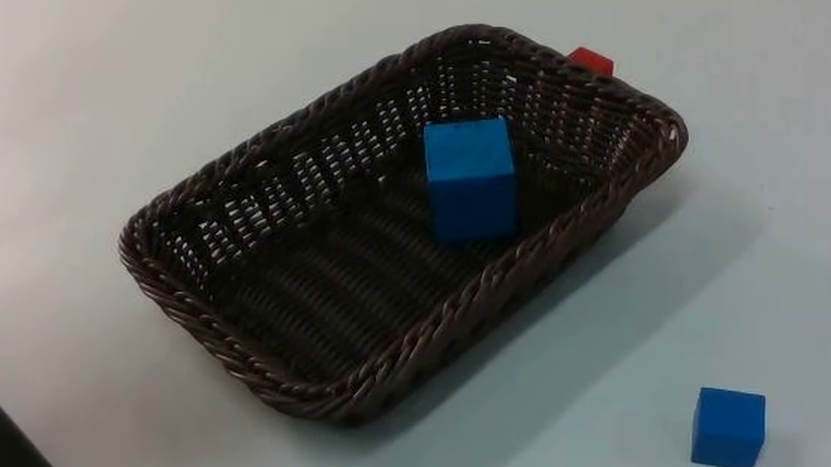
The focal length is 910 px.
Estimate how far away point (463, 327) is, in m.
0.454
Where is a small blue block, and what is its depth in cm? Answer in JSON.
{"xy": [728, 418], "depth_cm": 43.0}
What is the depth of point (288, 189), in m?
0.555
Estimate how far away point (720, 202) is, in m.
0.570
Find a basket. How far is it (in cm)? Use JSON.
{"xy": [295, 256], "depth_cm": 55.7}
